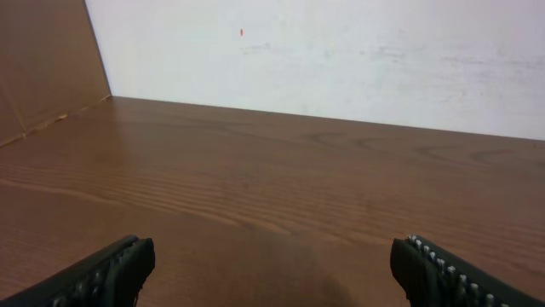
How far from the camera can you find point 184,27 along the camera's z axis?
582 millimetres

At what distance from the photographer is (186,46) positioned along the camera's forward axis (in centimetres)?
60.1

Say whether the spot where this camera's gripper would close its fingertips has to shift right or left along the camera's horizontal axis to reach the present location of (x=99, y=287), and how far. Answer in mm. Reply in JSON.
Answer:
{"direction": "left", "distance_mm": 47}

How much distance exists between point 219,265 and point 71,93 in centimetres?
54.9

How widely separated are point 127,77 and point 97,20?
0.432ft

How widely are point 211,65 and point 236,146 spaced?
22.6cm

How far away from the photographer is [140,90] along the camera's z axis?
0.678 m

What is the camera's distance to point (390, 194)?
39.0cm

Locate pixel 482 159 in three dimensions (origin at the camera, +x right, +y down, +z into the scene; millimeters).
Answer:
(364, 9, 480)

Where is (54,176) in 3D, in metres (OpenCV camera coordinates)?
(-0.327, 0.034, 0.406)

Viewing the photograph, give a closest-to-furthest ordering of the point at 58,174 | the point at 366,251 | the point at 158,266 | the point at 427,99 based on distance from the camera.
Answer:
the point at 158,266
the point at 366,251
the point at 58,174
the point at 427,99

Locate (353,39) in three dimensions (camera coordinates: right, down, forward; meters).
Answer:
(0.151, -0.218, 0.527)

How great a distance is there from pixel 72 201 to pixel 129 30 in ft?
1.382

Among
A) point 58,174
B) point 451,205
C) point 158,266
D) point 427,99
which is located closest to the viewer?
point 158,266

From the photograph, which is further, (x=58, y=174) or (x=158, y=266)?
(x=58, y=174)

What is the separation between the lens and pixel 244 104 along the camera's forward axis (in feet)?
2.099

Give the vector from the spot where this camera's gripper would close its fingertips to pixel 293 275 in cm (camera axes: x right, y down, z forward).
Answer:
(2.0, 8.9, 18.2)

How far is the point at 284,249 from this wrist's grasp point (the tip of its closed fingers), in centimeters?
22.2

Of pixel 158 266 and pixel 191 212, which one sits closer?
pixel 158 266

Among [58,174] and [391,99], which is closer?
[58,174]

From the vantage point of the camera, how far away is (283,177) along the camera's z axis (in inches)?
16.45

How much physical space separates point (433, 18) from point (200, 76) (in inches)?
18.77

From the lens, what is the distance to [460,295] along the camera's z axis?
70 millimetres

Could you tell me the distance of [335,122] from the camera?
593 millimetres

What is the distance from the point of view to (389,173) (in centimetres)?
43.6

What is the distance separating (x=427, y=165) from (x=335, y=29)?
0.299m

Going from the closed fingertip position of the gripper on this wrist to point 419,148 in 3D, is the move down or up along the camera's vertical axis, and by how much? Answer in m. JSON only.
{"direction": "up", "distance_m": 0.043}
